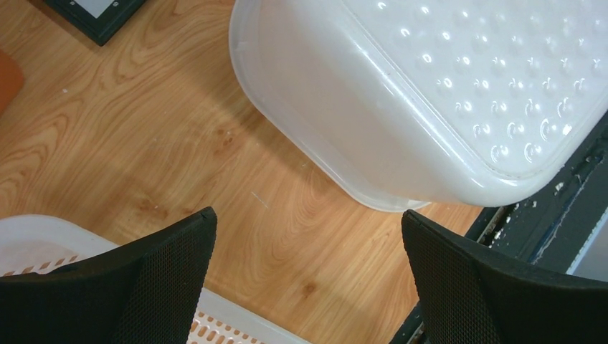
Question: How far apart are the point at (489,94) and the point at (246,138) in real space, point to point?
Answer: Approximately 199 millimeters.

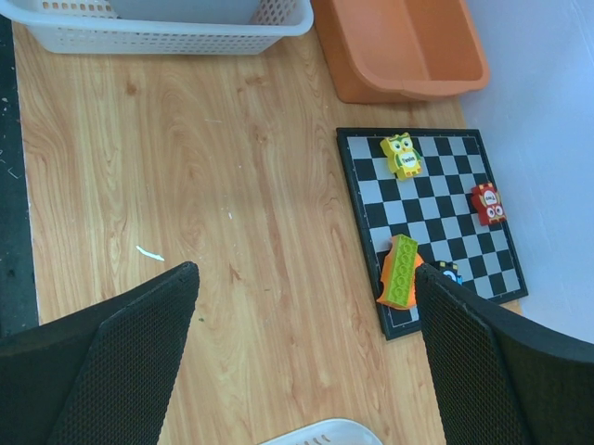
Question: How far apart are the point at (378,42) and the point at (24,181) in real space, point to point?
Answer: Approximately 582 millimeters.

